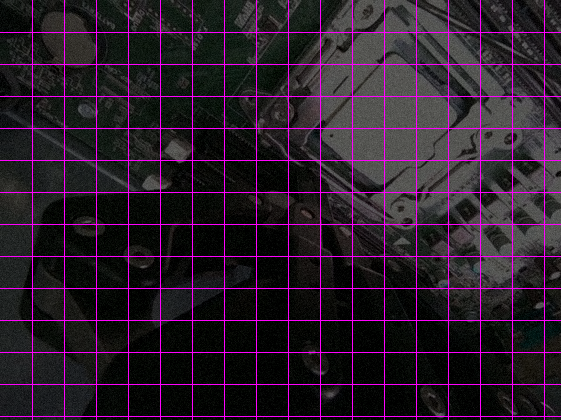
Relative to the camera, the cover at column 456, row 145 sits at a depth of 14 cm.
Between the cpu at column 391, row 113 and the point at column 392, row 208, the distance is 5 cm.
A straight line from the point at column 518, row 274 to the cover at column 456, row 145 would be 9 cm long.
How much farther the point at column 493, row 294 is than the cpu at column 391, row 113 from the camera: 6 cm.
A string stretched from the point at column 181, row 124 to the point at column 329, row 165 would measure 7 cm.
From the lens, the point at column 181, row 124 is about 13 cm away.
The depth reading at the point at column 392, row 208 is 16 cm.
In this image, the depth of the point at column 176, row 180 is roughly 15 cm.
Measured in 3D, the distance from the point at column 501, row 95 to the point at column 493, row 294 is 12 cm.
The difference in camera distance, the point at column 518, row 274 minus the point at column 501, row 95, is 5 cm.
